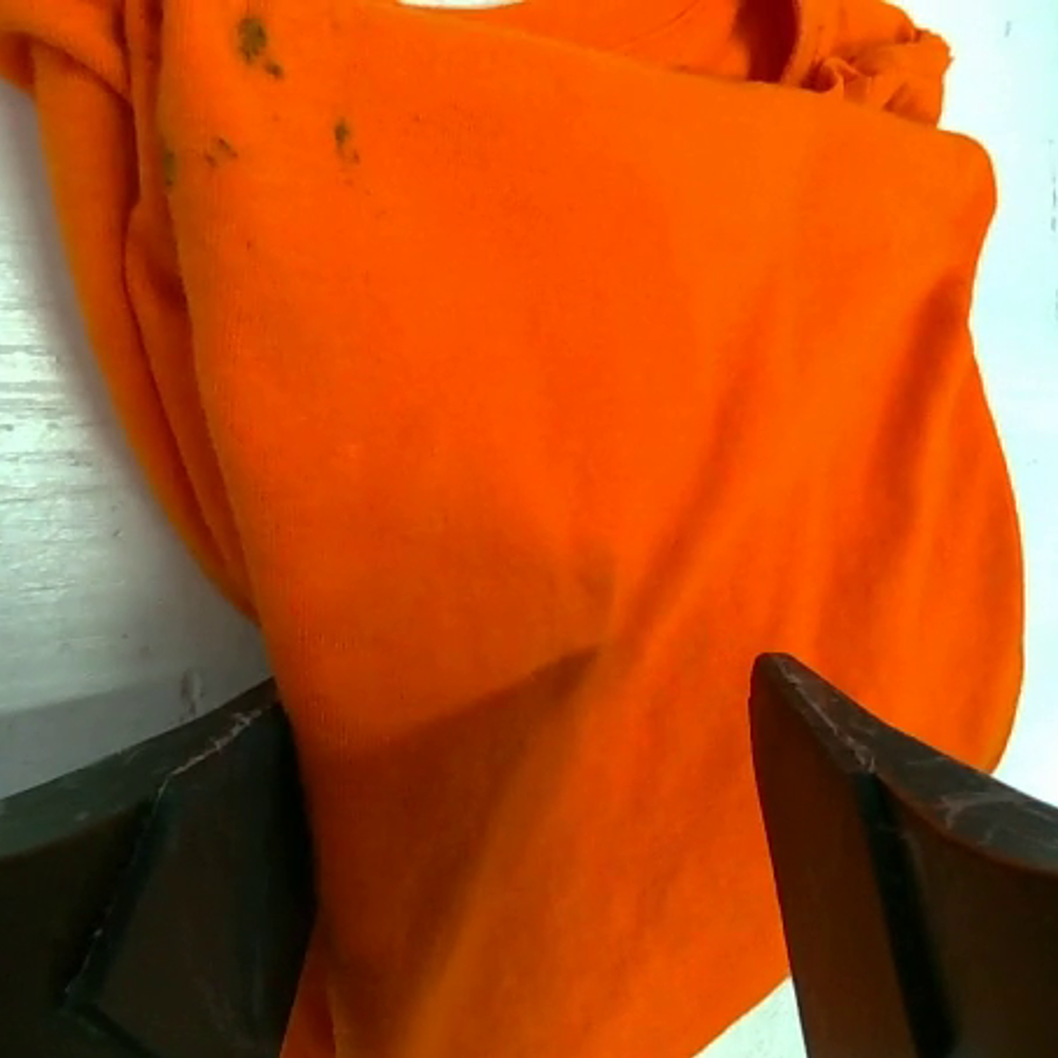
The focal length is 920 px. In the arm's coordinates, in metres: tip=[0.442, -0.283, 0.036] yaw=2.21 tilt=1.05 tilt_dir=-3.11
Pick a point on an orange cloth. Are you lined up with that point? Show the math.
Orange cloth: pixel (532, 343)
Going straight down, the gripper lands at: (546, 670)
Gap right in the image ≈ -0.002 m
Gap up in the image ≈ 0.053 m
Image right, in the arm's axes = (cos(yaw), sin(yaw)) = (cos(2.21), sin(2.21)) = (-0.597, 0.803)
Image up, in the arm's axes = (-sin(yaw), cos(yaw)) = (-0.803, -0.597)
Move = gap right * image right + gap up * image up = -0.002 * (-0.597, 0.803) + 0.053 * (-0.803, -0.597) = (-0.041, -0.033) m
Goal = tip + move = (0.442, -0.283) + (-0.041, -0.033) = (0.401, -0.316) m
Length of the move = sqrt((-0.041)^2 + (-0.033)^2) = 0.053 m
Lined up (within 0.02 m)? 0.053 >= 0.02, so no
